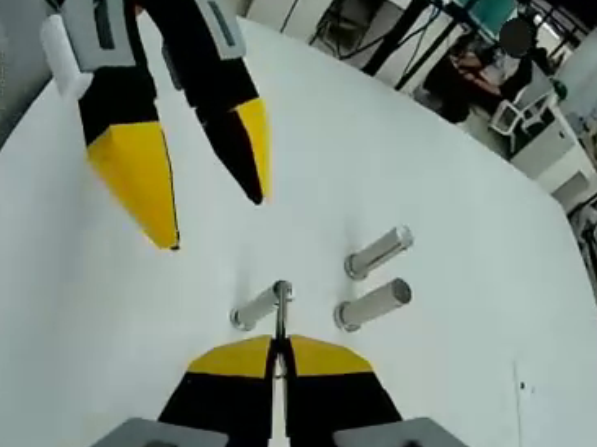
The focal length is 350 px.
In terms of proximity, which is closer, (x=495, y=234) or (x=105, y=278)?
(x=105, y=278)

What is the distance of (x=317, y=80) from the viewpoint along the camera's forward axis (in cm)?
42.9

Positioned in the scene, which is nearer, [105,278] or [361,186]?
[105,278]

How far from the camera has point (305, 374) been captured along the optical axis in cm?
9.2

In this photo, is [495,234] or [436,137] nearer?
[495,234]

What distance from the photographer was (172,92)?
294 millimetres

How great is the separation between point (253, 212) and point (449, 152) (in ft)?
1.297

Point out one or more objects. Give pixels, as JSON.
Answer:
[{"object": "thin cotter pin", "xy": [281, 312]}]

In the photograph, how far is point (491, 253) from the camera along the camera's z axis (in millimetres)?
439

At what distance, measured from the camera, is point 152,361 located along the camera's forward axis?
0.182m

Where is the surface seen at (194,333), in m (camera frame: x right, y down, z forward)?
(-0.063, 0.071, 0.204)

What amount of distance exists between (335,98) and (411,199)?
162 mm

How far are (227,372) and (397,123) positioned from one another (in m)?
0.463

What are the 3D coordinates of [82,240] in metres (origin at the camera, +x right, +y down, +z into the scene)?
(-0.138, 0.014, 0.192)

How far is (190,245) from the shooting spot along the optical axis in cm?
23.2

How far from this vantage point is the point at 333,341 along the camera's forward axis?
0.252m

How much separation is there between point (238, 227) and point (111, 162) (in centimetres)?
16.9

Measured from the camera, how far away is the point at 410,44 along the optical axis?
1745 mm
